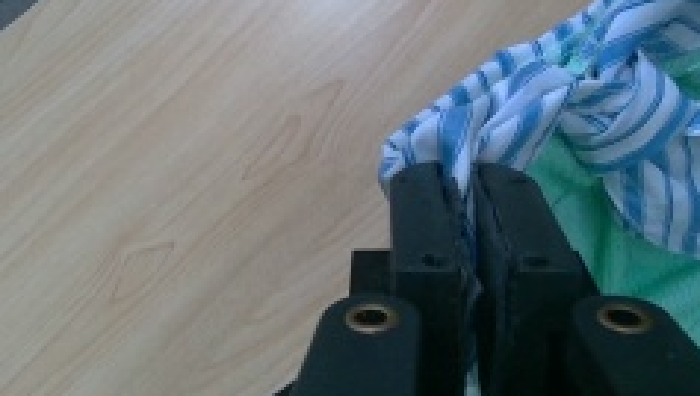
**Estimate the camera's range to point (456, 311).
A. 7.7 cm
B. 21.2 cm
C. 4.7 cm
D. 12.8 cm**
A

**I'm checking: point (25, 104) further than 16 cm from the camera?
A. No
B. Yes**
B

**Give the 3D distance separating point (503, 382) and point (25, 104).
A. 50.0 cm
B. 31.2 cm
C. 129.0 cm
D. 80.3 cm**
B

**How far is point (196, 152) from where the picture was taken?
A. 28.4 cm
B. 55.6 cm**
A

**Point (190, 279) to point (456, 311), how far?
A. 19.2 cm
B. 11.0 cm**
A

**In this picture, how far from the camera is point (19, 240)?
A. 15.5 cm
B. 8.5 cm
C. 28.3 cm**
C

